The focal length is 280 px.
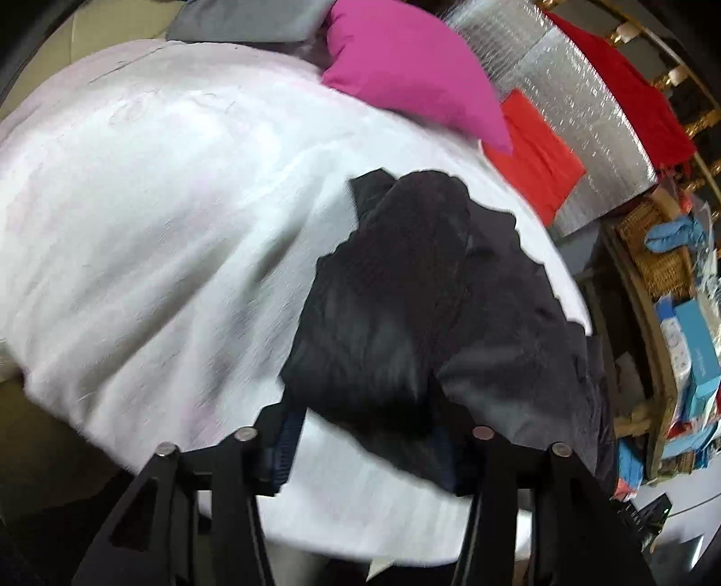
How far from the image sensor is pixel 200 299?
0.468 feet

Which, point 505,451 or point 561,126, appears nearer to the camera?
point 505,451

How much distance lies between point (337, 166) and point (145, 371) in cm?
23.9

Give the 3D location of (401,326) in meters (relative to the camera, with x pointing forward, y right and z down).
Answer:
(0.111, 0.017, 0.013)

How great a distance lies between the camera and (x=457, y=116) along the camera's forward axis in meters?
0.426

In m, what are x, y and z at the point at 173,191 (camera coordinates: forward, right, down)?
(0.156, -0.133, -0.075)

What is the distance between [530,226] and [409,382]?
0.714m

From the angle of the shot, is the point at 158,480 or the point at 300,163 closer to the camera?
the point at 158,480

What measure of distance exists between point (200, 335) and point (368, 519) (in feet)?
0.512

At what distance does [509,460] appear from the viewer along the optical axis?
0.193 feet

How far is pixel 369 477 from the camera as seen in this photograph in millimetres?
150

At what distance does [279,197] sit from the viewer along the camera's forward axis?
200 millimetres

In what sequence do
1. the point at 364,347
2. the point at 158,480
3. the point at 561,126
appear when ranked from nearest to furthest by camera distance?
the point at 158,480 < the point at 364,347 < the point at 561,126

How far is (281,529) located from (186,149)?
0.914 feet

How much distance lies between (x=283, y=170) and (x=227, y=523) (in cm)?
23.7

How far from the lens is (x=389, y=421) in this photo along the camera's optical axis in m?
0.105

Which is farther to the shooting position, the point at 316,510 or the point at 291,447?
the point at 316,510

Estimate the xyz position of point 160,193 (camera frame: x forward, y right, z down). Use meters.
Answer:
(0.150, -0.141, -0.073)

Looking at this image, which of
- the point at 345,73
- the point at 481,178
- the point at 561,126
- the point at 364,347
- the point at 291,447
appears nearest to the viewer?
the point at 291,447

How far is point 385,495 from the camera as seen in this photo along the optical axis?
0.493 ft

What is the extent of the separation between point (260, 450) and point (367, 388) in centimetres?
4.9

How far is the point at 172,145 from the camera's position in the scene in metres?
0.168

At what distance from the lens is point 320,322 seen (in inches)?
4.62
